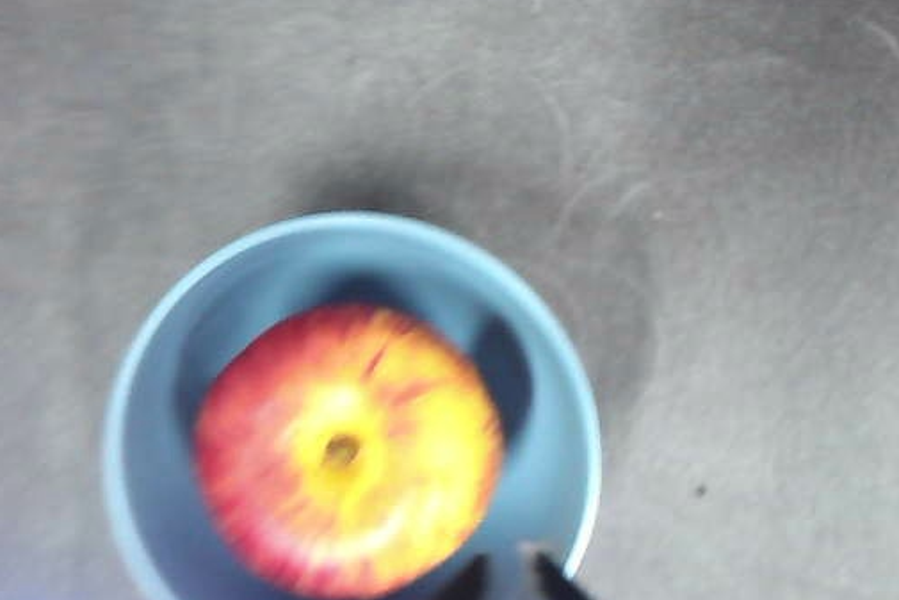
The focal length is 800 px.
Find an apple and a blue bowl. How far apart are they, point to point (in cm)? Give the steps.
Apple: at (349, 433), depth ≈ 18.7 cm
Blue bowl: at (372, 259), depth ≈ 21.4 cm
Gap in the image plane ≈ 4.6 cm
Depth gap = 21.4 - 18.7 = 2.7 cm
Total distance = sqrt(gap in the image plane^2 + depth gap^2) = sqrt(4.6^2 + 2.7^2) = 5.3 cm
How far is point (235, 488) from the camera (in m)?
0.187
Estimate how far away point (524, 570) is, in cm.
13.0
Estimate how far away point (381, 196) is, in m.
0.241
